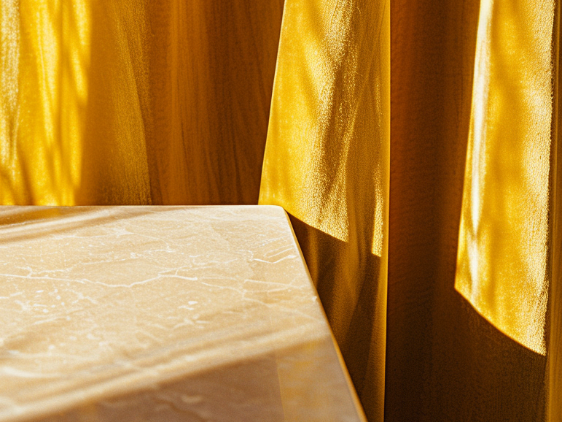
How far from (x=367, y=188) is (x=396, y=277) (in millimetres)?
169

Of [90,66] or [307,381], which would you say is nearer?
[307,381]

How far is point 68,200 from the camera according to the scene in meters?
0.83

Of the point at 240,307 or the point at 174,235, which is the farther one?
the point at 174,235

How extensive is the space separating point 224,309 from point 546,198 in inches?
17.0

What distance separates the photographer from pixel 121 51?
0.79 meters

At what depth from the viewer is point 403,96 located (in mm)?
849

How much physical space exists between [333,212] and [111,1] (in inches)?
14.3

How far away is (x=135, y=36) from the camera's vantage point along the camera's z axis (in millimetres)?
795

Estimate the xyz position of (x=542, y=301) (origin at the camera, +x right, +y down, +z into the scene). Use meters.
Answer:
(0.27, 0.09, 0.72)

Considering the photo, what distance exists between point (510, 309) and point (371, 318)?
144 mm

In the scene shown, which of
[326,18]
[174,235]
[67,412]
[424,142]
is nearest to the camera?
[67,412]

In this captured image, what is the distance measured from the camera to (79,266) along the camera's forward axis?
51cm

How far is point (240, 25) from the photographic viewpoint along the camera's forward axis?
0.87 m

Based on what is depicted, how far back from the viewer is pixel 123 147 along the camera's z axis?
0.81 m

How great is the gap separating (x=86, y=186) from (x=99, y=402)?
0.55 m

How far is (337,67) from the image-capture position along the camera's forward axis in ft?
2.40

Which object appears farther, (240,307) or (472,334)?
(472,334)

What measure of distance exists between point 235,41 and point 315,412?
2.17 ft

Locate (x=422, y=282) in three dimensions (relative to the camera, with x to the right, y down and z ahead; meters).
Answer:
(0.17, 0.09, 0.87)

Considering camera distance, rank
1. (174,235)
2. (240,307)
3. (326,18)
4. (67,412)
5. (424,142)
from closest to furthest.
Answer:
(67,412), (240,307), (174,235), (326,18), (424,142)

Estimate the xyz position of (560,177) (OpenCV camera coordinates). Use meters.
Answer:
(0.33, -0.04, 0.83)

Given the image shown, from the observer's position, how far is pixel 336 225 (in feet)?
2.46
